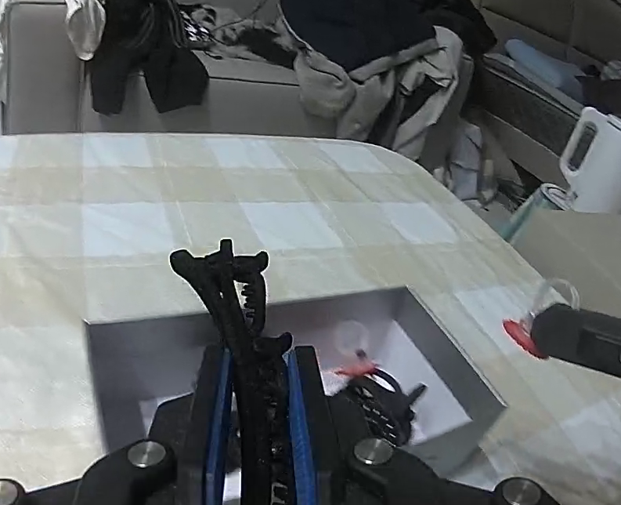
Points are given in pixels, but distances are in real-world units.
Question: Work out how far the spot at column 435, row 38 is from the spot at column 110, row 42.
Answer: 0.91 metres

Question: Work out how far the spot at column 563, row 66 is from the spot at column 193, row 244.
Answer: 2.33 metres

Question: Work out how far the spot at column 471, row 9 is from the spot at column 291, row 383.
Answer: 1.66 metres

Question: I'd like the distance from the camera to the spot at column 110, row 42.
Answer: 0.98 metres

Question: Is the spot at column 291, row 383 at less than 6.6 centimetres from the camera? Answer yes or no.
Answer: No

